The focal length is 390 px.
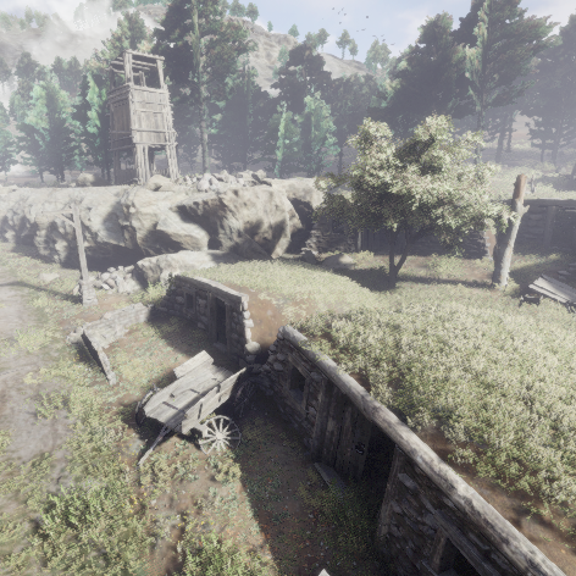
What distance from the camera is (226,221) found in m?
21.1

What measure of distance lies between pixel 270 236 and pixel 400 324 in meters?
13.7

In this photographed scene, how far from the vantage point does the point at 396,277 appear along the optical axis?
744 inches

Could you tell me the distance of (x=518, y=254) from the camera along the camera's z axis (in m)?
21.0

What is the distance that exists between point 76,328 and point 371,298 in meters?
12.4

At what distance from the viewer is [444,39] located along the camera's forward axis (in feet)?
92.4

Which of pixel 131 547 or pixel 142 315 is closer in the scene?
pixel 131 547

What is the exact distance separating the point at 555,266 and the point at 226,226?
52.6 ft

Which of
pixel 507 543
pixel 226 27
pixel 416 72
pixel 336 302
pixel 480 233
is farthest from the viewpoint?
pixel 226 27

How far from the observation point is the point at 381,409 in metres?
8.14

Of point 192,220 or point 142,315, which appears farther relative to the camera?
point 192,220

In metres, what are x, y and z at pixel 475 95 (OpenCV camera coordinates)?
(12.98, -13.54, 28.39)

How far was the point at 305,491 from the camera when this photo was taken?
943 centimetres

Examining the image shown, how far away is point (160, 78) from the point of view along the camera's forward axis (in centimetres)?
2750

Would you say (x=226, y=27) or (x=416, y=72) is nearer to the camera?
(x=416, y=72)

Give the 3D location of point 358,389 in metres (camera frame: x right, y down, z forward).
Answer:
(1.47, 2.19, 8.72)

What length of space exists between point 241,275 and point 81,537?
1014cm

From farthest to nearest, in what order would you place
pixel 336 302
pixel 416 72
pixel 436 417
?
pixel 416 72
pixel 336 302
pixel 436 417

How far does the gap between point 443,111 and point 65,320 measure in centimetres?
2859

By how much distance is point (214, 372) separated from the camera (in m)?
12.7

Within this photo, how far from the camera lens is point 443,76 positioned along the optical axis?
28.8m

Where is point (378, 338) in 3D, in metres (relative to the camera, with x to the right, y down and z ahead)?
(2.22, 1.24, 10.06)

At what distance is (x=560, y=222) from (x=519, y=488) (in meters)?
23.3
